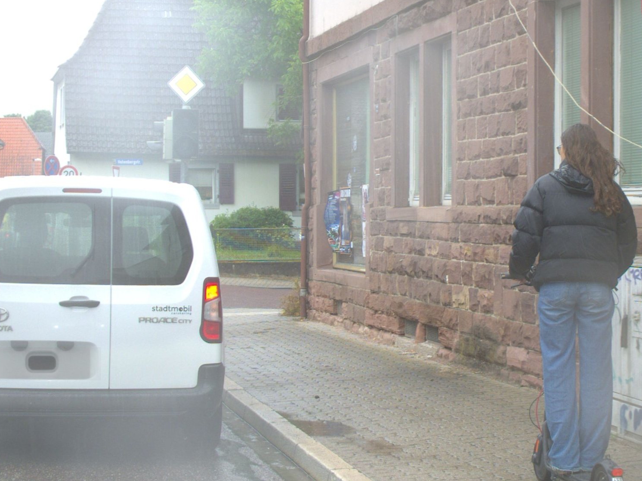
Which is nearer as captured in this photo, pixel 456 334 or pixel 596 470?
pixel 596 470

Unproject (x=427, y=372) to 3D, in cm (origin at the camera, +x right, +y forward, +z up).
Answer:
(96, 1337, -119)

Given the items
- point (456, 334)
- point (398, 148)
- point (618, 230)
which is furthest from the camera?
point (398, 148)

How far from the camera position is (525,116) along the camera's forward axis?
1203 centimetres

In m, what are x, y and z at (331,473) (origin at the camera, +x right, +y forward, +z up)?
(0.07, 8.60, -1.35)

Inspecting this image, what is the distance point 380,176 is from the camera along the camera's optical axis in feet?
56.4

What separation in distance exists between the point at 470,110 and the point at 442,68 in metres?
1.31

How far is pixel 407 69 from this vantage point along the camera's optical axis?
1566 cm

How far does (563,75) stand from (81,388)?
15.7 ft

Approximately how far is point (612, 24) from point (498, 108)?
2292 millimetres

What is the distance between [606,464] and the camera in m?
7.04

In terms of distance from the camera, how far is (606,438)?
7.06m

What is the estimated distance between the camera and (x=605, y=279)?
22.9ft

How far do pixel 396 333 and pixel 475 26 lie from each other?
3997 mm

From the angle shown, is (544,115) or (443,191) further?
(443,191)

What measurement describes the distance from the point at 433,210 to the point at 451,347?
142 cm

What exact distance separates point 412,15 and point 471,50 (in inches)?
75.4

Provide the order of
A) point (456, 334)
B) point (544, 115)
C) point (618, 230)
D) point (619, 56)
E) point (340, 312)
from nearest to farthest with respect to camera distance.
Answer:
point (618, 230) → point (619, 56) → point (544, 115) → point (456, 334) → point (340, 312)

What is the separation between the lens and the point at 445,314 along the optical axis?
14179mm

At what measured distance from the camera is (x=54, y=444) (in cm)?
882

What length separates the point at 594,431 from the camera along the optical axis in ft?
23.1

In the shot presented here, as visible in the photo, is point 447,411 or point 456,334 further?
point 456,334

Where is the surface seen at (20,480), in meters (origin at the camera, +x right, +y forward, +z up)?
(-1.78, 8.75, -1.42)
